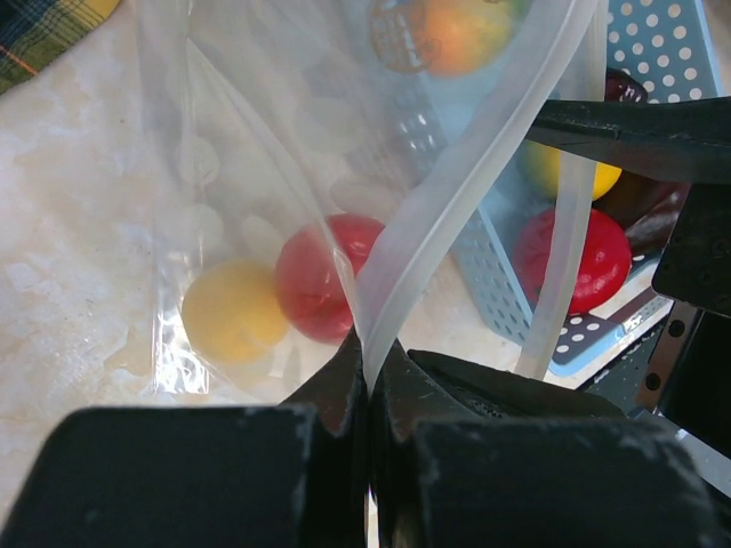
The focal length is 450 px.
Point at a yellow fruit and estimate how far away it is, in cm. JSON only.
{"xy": [604, 179], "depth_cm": 32.0}
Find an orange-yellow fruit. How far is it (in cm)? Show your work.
Location: (234, 312)
Endpoints: (218, 264), (248, 363)
Apparent size = sqrt((248 - 218)^2 + (363 - 264)^2) = 103 px
True size: about 7.0 cm
Depth = focal length * true size / apparent size = 450 * 7.0 / 103 = 30.6 cm
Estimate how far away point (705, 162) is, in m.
0.116
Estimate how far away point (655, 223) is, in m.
0.333
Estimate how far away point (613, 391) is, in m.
0.425
